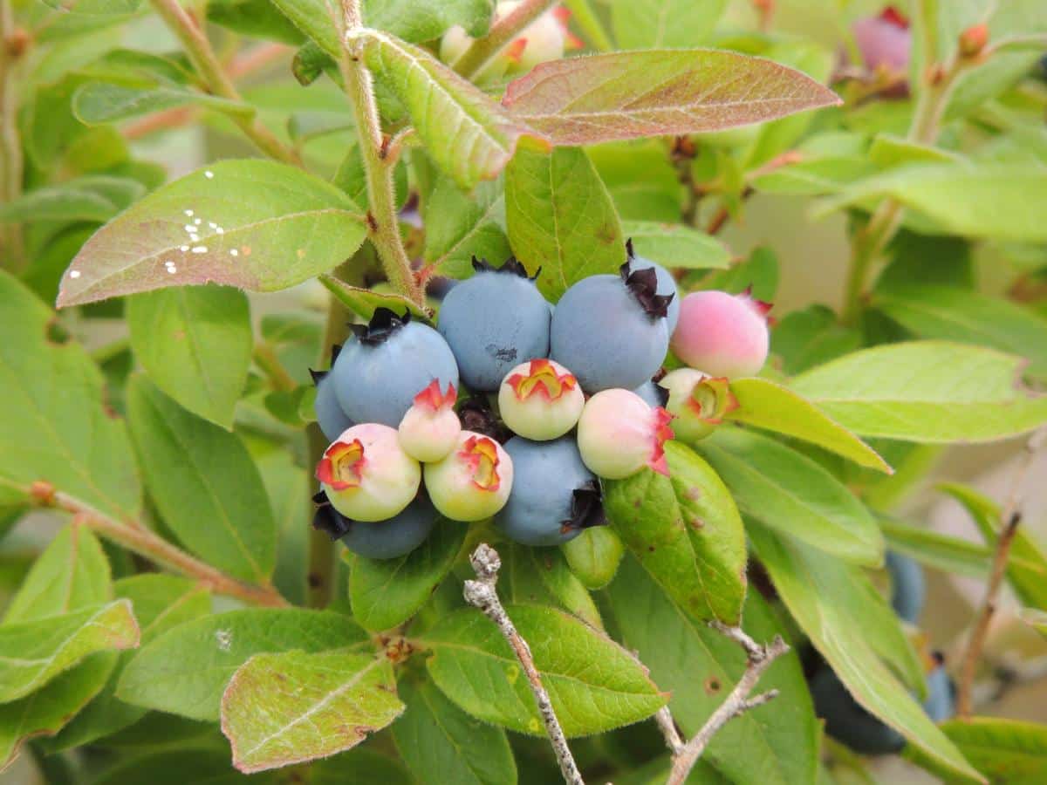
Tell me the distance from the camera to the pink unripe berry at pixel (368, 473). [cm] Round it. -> around 11 centimeters
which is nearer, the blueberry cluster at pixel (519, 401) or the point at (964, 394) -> the blueberry cluster at pixel (519, 401)
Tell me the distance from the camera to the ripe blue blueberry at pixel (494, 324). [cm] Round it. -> around 12 centimeters
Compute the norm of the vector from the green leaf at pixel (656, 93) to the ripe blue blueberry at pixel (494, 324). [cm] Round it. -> around 2 centimeters
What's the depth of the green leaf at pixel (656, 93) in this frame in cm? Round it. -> around 11 centimeters
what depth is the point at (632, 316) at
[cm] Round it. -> around 11 centimeters
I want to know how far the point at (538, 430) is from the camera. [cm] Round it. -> around 11 centimeters
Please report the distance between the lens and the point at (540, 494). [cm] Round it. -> around 11 centimeters
